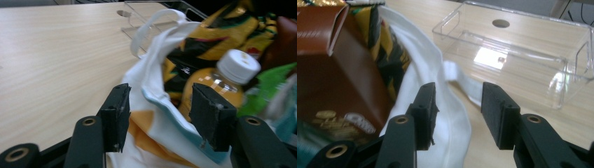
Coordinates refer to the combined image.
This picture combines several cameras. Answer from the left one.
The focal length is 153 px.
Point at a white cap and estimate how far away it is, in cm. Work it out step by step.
Pixel: (238, 64)
Edges: (225, 54), (250, 79)
Size in the image = sqrt((250 - 225)^2 + (79 - 54)^2) = 35 px
Real size ≈ 3.1 cm
Depth = focal length * real size / size in the image = 153 * 3.1 / 35 = 13.6 cm
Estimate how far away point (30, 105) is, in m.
0.224
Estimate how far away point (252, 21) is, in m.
0.167
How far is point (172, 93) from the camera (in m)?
0.219
